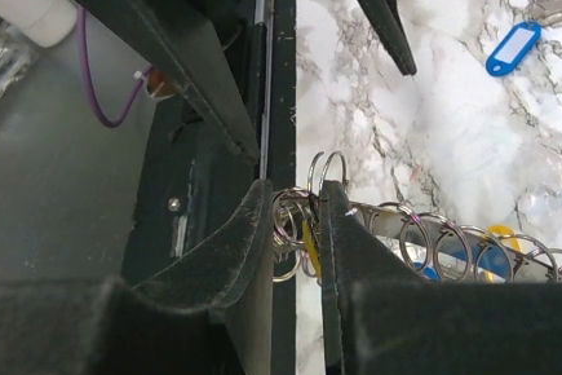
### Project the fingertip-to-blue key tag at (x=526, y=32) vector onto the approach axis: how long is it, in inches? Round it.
approx. 8 in

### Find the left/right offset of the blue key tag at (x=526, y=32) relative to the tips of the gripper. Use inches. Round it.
right 6 in

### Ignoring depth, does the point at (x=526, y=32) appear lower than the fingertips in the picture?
no

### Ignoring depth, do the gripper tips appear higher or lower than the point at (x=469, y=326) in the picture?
higher

